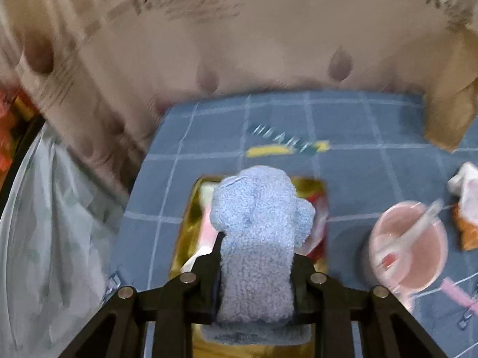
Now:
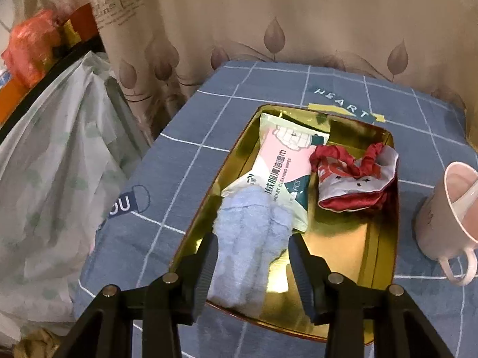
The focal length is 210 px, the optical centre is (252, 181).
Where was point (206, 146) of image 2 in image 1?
[164, 217]
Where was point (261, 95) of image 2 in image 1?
[203, 149]
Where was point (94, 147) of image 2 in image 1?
[75, 212]
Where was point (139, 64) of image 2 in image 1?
[91, 129]
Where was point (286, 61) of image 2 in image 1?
[225, 95]
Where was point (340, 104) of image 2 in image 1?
[279, 141]
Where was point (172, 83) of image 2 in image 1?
[127, 137]
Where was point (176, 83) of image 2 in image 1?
[132, 133]
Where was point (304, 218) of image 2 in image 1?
hidden
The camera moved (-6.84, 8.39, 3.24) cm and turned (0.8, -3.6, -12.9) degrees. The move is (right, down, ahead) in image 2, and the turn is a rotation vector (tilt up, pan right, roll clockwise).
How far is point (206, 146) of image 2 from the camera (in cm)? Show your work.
Match in image 1: (164, 217)
Lens distortion: too large to triangulate
Depth by eye ≈ 29.1 cm
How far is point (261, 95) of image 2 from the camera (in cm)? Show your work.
Match in image 1: (203, 149)
Lens distortion: too large to triangulate
Depth by eye ≈ 35.4 cm
